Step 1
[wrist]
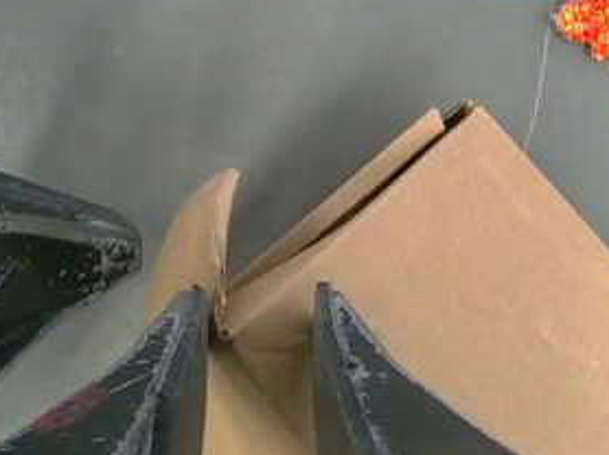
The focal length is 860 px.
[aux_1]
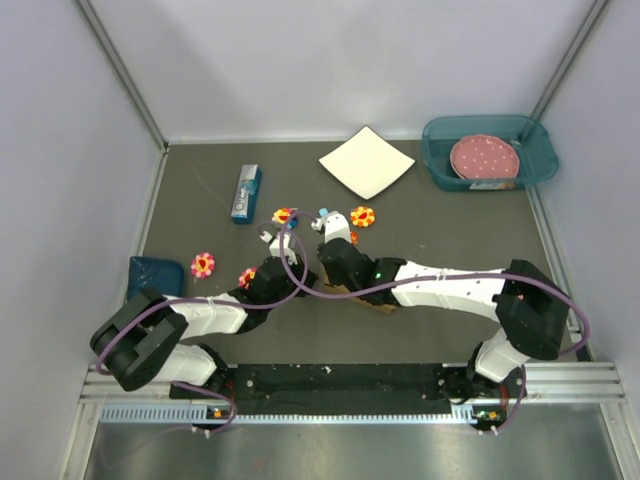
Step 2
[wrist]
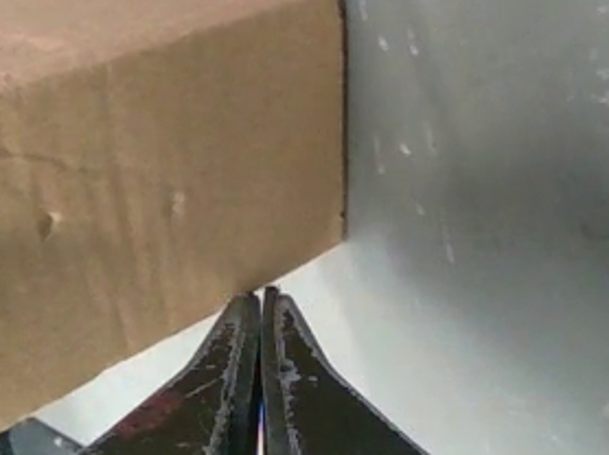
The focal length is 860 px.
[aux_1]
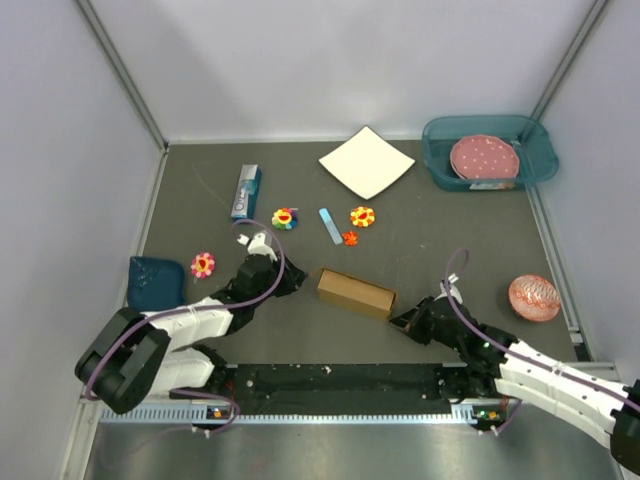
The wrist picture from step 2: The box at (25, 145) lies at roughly 113 millimetres from the camera.
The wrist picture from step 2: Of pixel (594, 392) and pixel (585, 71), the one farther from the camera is pixel (594, 392).
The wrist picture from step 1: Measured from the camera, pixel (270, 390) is 158 millimetres away.
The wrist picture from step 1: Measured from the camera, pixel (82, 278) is 194 millimetres away.
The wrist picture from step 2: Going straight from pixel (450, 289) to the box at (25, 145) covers 73 millimetres.
